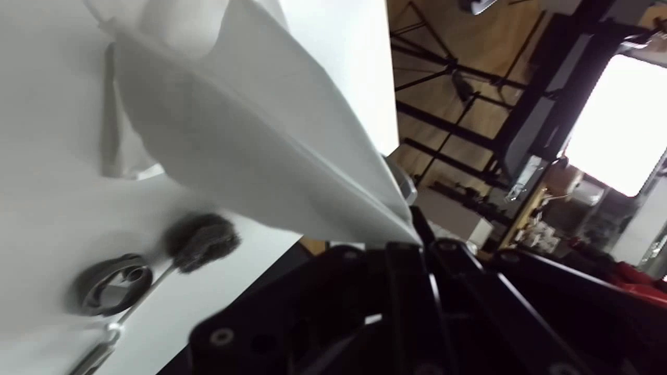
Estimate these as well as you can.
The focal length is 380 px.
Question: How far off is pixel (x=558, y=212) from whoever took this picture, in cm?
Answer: Looks like 314.5 cm.

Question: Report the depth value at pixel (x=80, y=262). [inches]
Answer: Pixel (x=80, y=262) sits about 18.0 in away.

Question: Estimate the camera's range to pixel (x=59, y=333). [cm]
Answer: Depth: 48.2 cm.

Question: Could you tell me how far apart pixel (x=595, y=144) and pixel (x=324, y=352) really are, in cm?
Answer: I'd say 140.7 cm.

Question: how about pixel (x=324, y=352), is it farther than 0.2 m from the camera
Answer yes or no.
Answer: No

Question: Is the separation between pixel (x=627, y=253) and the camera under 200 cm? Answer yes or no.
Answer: No

